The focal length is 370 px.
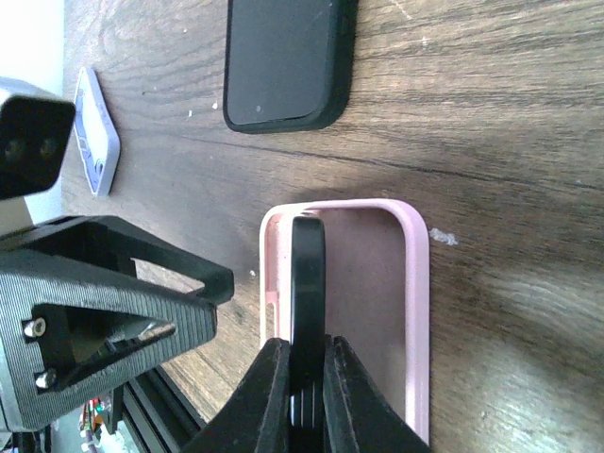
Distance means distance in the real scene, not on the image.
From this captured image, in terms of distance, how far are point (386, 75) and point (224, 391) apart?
7.57 inches

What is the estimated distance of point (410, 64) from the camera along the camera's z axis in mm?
122

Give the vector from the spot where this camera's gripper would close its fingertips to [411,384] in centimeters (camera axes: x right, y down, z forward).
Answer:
(3.4, 1.6, 2.1)

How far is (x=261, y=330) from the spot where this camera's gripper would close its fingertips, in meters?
0.088

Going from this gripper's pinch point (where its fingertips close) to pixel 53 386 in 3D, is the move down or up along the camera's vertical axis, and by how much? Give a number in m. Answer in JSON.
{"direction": "down", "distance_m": 0.027}

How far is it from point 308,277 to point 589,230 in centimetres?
6.9

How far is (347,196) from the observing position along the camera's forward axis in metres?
0.144

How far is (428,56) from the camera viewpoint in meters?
0.117

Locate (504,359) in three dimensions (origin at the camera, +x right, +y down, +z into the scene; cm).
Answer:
(5.8, 3.7, 10.3)

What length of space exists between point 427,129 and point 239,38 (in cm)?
10.8

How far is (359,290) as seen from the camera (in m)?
0.140

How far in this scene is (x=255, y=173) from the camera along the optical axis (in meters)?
0.189

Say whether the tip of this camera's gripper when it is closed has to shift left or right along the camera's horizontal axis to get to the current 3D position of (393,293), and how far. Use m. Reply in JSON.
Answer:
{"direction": "right", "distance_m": 0.031}

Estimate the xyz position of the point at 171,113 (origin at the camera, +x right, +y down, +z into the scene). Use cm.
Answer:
(-9.3, -8.2, 26.6)

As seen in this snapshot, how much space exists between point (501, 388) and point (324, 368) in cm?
5.7

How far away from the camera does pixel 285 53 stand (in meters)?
0.151

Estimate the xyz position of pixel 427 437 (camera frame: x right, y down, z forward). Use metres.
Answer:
(0.042, 0.069, 0.120)

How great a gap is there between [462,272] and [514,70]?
0.191ft

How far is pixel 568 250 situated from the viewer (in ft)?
0.299

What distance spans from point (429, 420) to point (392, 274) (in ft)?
0.161

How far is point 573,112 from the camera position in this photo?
0.089 metres

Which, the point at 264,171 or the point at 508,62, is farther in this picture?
the point at 264,171

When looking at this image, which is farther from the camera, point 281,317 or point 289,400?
point 281,317

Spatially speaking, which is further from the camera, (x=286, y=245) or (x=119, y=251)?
(x=119, y=251)

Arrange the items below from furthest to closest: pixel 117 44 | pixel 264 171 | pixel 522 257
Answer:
pixel 117 44
pixel 264 171
pixel 522 257

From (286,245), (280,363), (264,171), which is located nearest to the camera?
(280,363)

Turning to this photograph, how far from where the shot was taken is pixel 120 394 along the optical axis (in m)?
0.362
